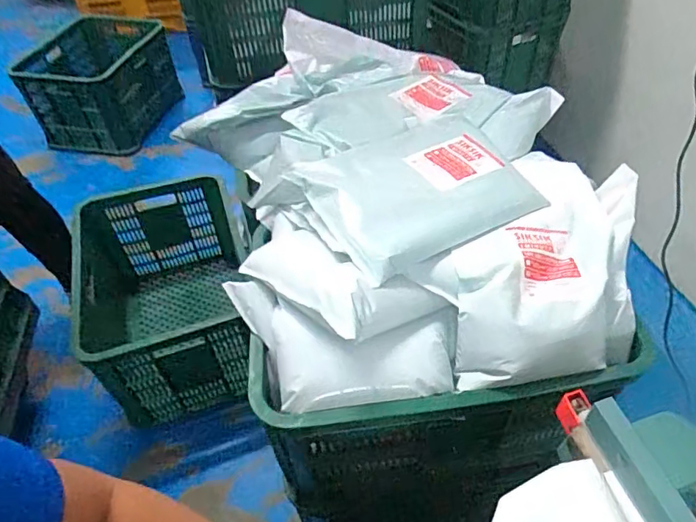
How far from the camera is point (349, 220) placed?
654 mm

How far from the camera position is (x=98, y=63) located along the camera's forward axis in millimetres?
2055

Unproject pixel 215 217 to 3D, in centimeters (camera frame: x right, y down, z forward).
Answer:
(-35.4, -11.8, 141.4)

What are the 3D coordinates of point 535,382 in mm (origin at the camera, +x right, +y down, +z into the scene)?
(226, 147, 586)

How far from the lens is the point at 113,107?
176.0 cm

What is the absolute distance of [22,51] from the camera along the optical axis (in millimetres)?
2432

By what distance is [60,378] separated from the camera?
1.232 m

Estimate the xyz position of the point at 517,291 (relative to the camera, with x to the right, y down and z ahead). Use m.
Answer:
(0.209, 0.038, 0.598)

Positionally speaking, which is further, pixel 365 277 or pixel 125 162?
pixel 125 162

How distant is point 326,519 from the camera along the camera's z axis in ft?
2.579

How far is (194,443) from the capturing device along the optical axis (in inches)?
45.82

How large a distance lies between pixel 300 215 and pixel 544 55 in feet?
3.529

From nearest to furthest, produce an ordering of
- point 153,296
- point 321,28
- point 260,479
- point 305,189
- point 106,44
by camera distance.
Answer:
point 305,189, point 321,28, point 260,479, point 153,296, point 106,44

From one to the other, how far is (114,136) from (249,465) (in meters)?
1.247

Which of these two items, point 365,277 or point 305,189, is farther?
point 305,189

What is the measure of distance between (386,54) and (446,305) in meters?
0.525

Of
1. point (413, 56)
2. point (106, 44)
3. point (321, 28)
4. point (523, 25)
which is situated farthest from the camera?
point (106, 44)

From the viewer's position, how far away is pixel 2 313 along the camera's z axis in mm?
1139

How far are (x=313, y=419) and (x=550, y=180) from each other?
49.6 cm

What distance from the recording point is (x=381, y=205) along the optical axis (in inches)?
26.16

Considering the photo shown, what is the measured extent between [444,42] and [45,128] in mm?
1426

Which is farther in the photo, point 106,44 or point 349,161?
point 106,44

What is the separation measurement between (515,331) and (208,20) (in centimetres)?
79.3
